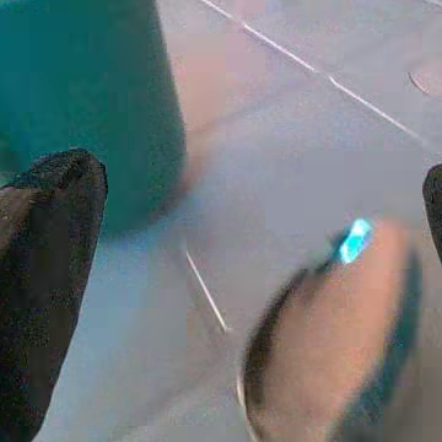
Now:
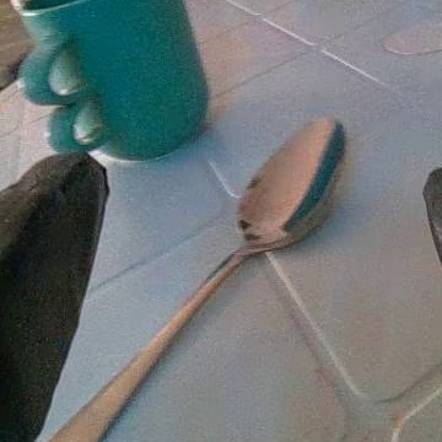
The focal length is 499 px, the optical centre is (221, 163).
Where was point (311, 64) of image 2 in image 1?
[317, 99]
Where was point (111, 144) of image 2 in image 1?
hidden
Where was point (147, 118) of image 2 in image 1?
hidden
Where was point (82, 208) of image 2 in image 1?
on the gripper
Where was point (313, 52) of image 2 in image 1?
[317, 81]
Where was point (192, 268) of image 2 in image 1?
out of view
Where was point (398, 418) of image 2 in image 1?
out of view
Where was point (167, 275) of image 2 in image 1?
out of view
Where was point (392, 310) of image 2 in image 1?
out of view
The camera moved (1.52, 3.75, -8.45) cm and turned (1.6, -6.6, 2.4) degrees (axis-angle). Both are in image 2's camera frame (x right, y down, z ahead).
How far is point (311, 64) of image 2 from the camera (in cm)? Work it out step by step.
Match in image 1: (317, 99)
Lens distortion: small
Corrected for the turn = (317, 99) rotated by (-1.6, 6.6, -2.4) degrees = (375, 106)
Parallax in x = 375 - 311 = 64 px
Pixels from centre = 375 - 221 = 154 px
Depth = (focal length · move right - pixels from centre · move ahead) / parallax = (499 · 1.52 - 154 · (-8.45)) / 64 = (758.48 - (-1301.3)) / 64 = 2059.78 / 64 = 32.2 cm
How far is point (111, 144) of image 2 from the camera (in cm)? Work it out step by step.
Match in image 1: hidden, so can't triangulate
Estimated depth ≈ 25.9 cm
